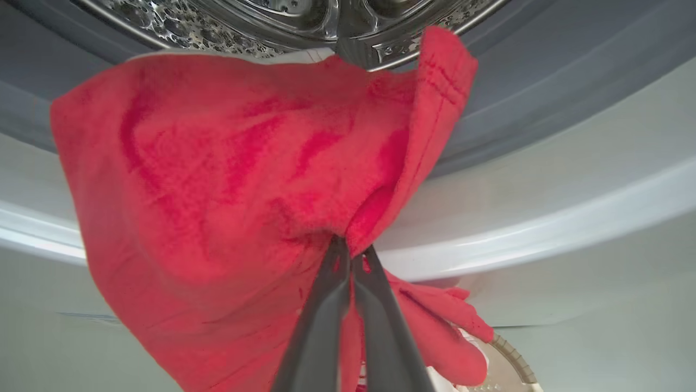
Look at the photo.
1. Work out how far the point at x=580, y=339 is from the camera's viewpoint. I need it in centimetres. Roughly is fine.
It's 37 cm away.
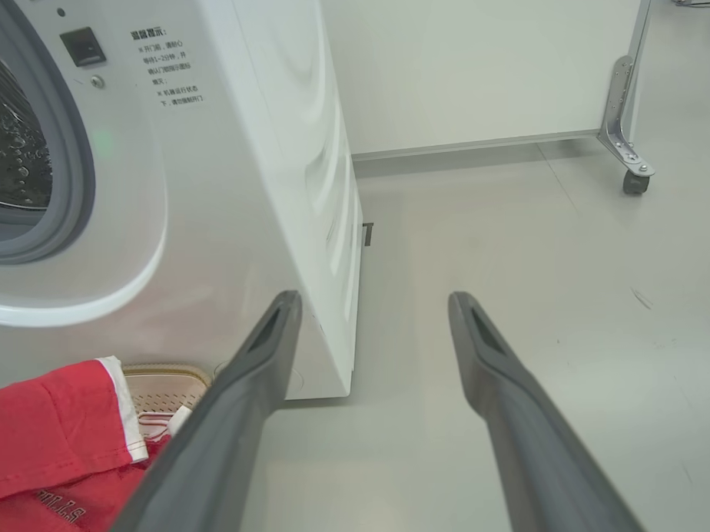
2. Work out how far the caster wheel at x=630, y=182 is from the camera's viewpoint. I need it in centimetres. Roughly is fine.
It's 74 cm away.
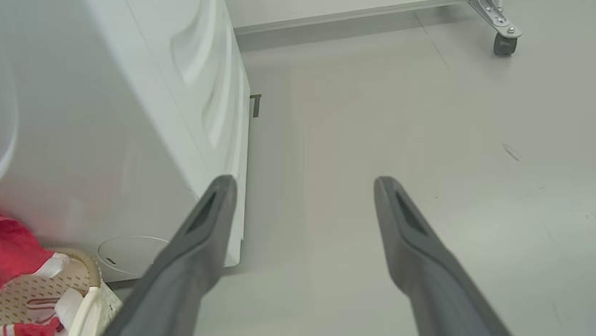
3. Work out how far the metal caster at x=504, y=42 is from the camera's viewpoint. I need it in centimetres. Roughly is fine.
It's 74 cm away.
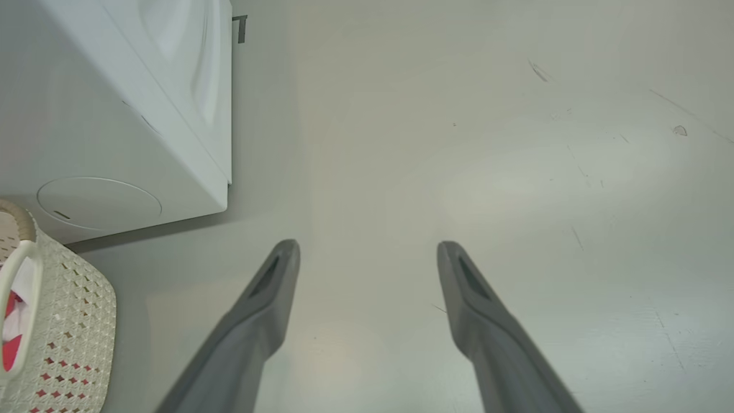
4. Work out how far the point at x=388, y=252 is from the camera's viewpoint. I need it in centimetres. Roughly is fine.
It's 38 cm away.
